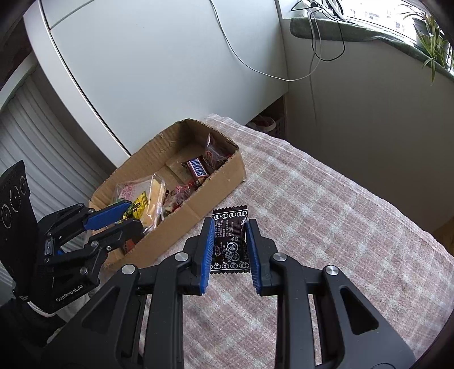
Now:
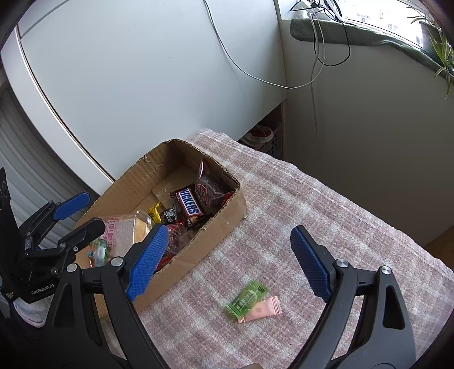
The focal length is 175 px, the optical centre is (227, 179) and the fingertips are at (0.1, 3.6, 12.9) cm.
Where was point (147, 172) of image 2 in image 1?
[162, 147]
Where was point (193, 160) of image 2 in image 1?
[202, 137]
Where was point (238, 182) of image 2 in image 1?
[238, 147]
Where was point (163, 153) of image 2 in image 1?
[176, 131]
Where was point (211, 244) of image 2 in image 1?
[215, 200]
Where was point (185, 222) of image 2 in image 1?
[194, 183]
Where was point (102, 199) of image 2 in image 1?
[121, 169]
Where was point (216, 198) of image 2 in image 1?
[219, 160]
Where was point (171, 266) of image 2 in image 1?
[181, 210]
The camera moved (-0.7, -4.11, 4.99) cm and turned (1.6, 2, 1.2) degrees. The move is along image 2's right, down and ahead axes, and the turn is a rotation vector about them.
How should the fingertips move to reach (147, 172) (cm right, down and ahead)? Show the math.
Match in image 1: (162, 147)
Lens distortion: too large to triangulate
Estimated depth ≈ 27.6 cm
Right of the camera ≈ -13.7 cm
Down from the camera ≈ -1.2 cm
Offset = (right, down, depth) - fingertips = (-13.7, -1.2, 27.6) - (0.1, 3.6, 12.9) = (-13.8, -4.8, 14.7) cm
Between the fingers? no
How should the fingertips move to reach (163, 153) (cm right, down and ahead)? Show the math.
Match in image 1: (176, 131)
Lens distortion: too large to triangulate
Estimated depth ≈ 28.1 cm
Right of the camera ≈ -11.0 cm
Down from the camera ≈ -4.4 cm
Offset = (right, down, depth) - fingertips = (-11.0, -4.4, 28.1) - (0.1, 3.6, 12.9) = (-11.1, -8.0, 15.2) cm
Between the fingers? no
